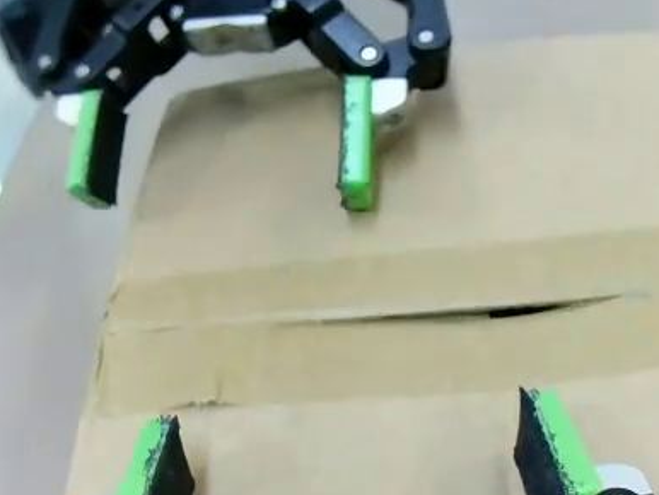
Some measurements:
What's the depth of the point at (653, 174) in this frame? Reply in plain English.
In this image, the depth of the point at (653, 174) is roughly 18.3 cm.
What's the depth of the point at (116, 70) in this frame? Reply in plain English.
In this image, the depth of the point at (116, 70) is roughly 20.3 cm.
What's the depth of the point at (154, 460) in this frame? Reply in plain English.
In this image, the depth of the point at (154, 460) is roughly 11.7 cm.
